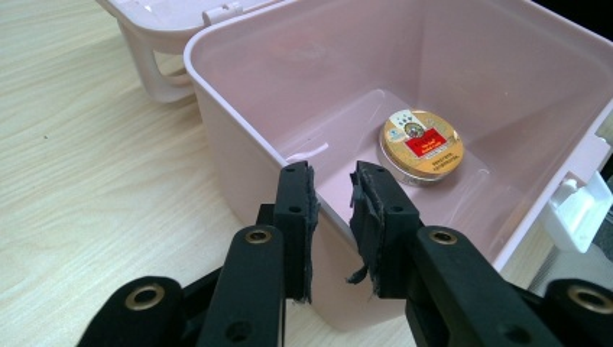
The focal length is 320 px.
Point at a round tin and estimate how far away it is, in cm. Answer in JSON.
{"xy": [419, 151], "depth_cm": 25.5}
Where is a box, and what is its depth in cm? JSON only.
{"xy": [305, 68], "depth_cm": 22.9}
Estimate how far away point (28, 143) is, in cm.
24.8
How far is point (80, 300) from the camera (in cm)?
19.4
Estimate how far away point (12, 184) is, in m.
0.229
